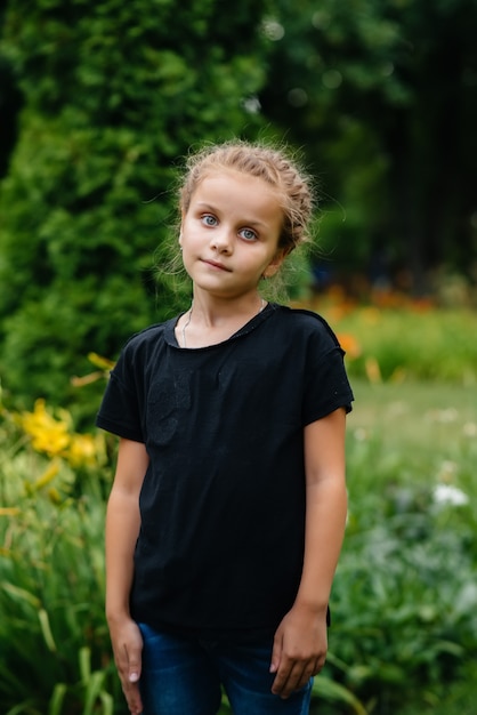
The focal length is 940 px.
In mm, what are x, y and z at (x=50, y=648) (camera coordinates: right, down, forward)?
(-471, 728, 2363)

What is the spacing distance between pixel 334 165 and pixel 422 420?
15.9m

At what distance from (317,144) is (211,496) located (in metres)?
19.8

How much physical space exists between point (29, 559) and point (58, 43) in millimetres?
2562

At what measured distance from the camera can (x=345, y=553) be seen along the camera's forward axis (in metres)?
3.30

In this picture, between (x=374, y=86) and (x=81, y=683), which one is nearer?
(x=81, y=683)

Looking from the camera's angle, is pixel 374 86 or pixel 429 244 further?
pixel 429 244

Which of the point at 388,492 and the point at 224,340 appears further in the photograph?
the point at 388,492

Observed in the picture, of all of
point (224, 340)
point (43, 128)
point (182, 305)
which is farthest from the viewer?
point (43, 128)

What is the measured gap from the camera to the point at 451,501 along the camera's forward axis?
3.47 meters

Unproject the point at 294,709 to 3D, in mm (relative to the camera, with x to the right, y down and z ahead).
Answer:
(104, 646, 1730)

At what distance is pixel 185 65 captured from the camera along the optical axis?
4.06 meters

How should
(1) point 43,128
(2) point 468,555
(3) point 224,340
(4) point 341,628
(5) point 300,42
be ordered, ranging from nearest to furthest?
(3) point 224,340 < (4) point 341,628 < (2) point 468,555 < (1) point 43,128 < (5) point 300,42

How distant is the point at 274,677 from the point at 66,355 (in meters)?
2.72

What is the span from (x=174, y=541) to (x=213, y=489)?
0.12m

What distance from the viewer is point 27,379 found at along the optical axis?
4.32 m

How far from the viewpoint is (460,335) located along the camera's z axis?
1003 centimetres

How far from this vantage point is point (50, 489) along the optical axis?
2377 mm

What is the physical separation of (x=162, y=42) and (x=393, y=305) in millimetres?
10114

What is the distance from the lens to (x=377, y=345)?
9.54 m

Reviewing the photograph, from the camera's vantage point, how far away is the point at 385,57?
13766 mm

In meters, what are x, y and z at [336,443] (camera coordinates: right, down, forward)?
(0.17, 0.15, 1.64)

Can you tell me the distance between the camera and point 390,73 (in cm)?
1546
